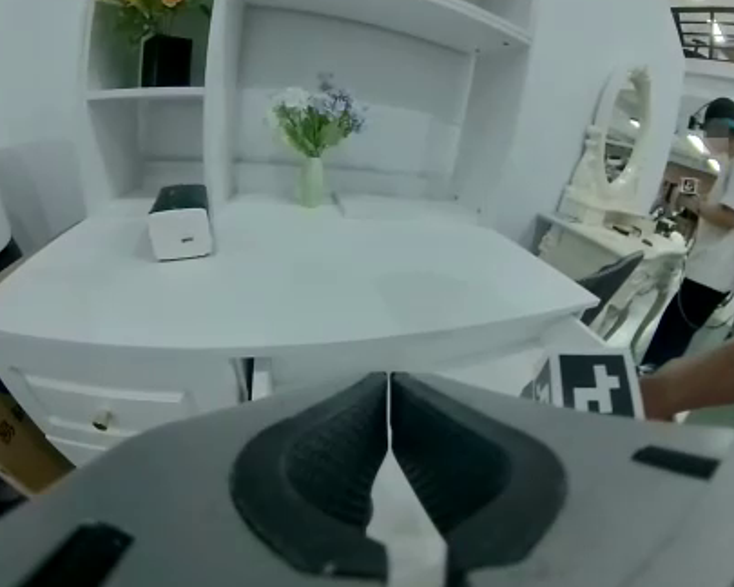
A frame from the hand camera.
[request] what is distance of the spot at pixel [165, 202] to the camera
[reply] ~344 mm
[request] What's the distance between the spot at pixel [537, 178] and the spot at pixel [174, 399]?
[reply] ~1285 mm
[request] Please identify which of the spot at pixel [577, 145] and the spot at pixel [164, 374] is nearest the camera.
[reply] The spot at pixel [164, 374]
[request] Range to the spot at pixel [405, 133]?
[reply] ~723 mm
[request] Range to the spot at pixel [209, 310]?
[reply] ~295 mm
